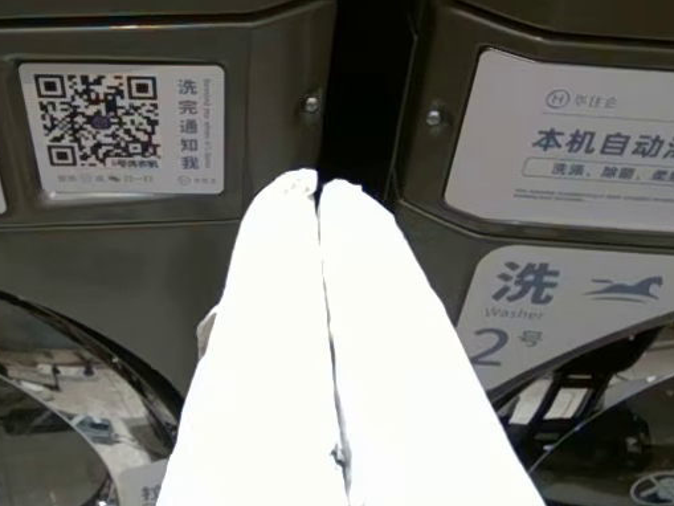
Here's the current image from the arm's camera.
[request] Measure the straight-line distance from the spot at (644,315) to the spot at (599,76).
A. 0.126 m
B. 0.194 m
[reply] B.
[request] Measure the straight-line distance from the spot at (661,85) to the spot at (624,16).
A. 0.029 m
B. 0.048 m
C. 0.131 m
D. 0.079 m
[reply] B.
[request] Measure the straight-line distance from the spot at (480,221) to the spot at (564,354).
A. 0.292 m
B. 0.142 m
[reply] B.
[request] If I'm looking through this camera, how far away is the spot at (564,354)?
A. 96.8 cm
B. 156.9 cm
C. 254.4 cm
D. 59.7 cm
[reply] D.
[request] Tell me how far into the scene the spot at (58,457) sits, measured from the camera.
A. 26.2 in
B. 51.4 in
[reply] A.
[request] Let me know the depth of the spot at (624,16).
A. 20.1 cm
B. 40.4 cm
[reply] B.
